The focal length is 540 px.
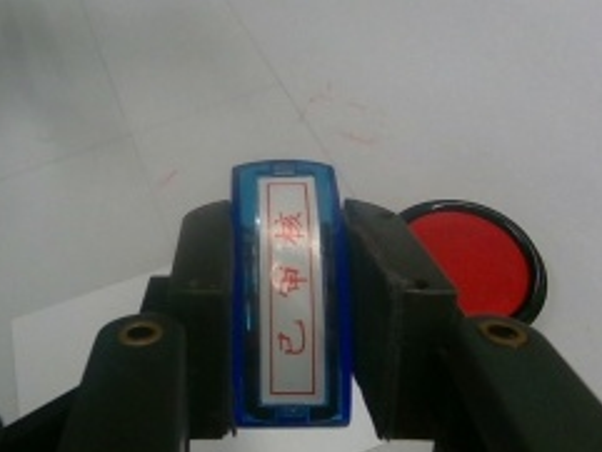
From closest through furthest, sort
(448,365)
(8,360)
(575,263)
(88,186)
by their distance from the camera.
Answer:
(448,365) → (8,360) → (575,263) → (88,186)

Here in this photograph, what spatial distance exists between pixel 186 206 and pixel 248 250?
186 millimetres

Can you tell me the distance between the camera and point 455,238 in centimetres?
24.3

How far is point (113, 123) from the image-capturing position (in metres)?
0.301

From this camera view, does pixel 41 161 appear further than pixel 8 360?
Yes

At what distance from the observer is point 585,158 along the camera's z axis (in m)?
0.283

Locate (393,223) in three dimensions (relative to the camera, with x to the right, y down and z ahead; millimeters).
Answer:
(16, 0, 97)

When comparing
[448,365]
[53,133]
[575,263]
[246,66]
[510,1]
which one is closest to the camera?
[448,365]

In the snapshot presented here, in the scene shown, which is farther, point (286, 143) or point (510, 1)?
point (510, 1)

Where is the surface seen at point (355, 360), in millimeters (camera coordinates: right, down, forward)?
(9, 22, 90)

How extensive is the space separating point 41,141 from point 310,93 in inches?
6.18

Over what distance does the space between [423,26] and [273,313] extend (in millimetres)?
301

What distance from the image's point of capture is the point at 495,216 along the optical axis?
0.247 m

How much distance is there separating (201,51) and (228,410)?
0.294 meters

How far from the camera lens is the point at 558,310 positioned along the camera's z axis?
23.7 centimetres

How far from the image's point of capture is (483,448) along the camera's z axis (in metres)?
0.067

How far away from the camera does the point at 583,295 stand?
241 millimetres

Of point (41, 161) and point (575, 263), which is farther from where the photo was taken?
point (41, 161)

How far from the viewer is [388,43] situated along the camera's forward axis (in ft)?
1.094

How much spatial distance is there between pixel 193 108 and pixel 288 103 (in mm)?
54

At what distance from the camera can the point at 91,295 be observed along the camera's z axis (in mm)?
241

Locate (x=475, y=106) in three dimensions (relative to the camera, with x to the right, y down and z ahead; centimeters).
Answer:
(9.3, -6.5, 30.4)
